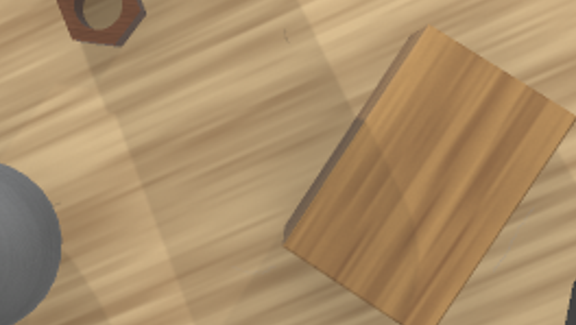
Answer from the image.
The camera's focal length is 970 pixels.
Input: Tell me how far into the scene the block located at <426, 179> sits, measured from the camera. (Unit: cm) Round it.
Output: 29 cm
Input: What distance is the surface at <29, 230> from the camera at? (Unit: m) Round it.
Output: 0.29 m
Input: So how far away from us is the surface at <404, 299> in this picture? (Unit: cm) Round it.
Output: 29 cm
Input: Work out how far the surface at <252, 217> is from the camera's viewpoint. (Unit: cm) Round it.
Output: 34 cm
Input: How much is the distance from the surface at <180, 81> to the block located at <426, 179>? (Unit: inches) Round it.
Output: 4 in
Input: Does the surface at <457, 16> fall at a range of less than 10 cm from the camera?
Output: no
